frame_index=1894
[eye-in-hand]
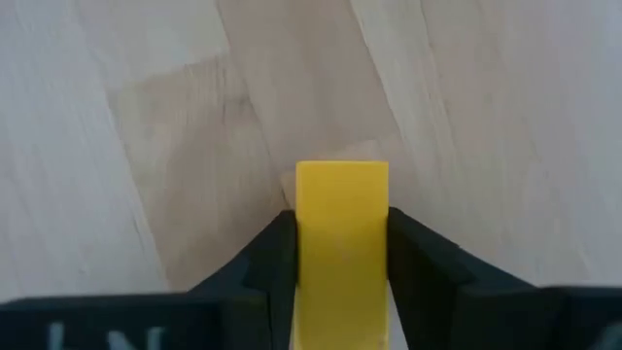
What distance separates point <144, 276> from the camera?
About 10.3 centimeters

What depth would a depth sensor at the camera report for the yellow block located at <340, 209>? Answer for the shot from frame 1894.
About 9.4 centimeters

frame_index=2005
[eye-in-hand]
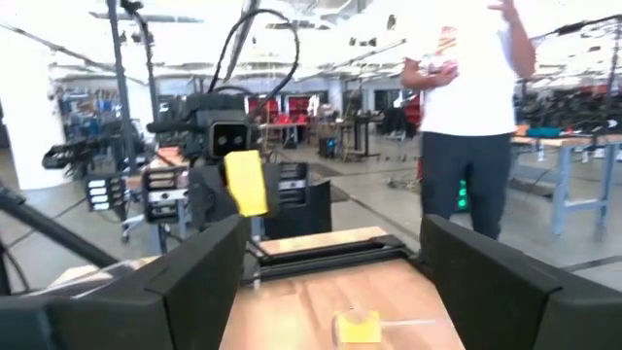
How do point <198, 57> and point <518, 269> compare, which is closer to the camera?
Point <518, 269>

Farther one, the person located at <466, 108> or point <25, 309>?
The person located at <466, 108>

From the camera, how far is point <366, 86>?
About 560.7 centimeters

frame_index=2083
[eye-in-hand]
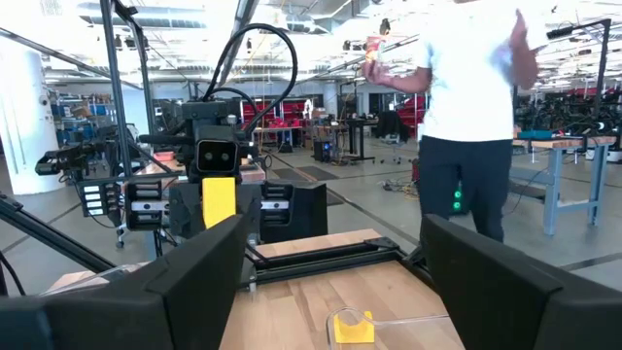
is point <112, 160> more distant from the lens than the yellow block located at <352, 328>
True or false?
True

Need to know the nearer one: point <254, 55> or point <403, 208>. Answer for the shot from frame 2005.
Point <403, 208>

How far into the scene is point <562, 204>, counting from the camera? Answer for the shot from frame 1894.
About 11.0 centimeters

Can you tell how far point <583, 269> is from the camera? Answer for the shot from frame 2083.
About 212.7 centimeters

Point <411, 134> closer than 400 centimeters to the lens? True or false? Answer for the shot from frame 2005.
False

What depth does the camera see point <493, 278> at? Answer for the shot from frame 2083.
About 7.2 centimeters

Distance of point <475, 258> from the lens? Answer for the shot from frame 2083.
About 7.7 centimeters

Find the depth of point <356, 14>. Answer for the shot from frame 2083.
About 491.8 centimeters

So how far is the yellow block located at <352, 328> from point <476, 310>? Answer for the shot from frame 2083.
About 41.3 centimeters

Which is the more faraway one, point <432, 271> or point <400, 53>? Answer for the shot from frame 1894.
Point <400, 53>

